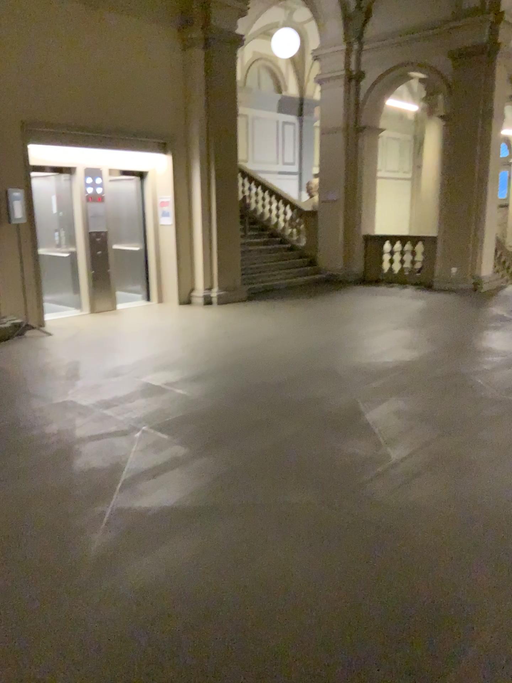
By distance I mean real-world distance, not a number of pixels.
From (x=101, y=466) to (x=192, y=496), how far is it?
2.29ft

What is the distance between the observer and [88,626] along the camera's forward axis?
2.16 meters

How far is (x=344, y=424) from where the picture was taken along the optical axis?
13.7 ft

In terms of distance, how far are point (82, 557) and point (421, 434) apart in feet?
7.85

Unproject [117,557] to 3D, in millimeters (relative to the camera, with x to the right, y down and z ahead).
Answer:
(-626, 1017, 2590)

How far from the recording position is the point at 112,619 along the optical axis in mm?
2197

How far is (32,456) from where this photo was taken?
3668mm

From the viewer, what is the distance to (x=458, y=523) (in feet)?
9.34

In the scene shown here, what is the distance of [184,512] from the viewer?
2988 millimetres

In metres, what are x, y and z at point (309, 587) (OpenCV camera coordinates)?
(0.23, 1.06, 2.38)

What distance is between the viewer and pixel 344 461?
140 inches

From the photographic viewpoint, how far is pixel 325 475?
3.39 meters

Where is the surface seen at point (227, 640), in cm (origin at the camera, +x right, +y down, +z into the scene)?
(-10, 112, 208)

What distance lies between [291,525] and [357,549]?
37cm

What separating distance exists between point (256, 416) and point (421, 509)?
5.43ft

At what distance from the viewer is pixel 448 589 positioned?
235 cm
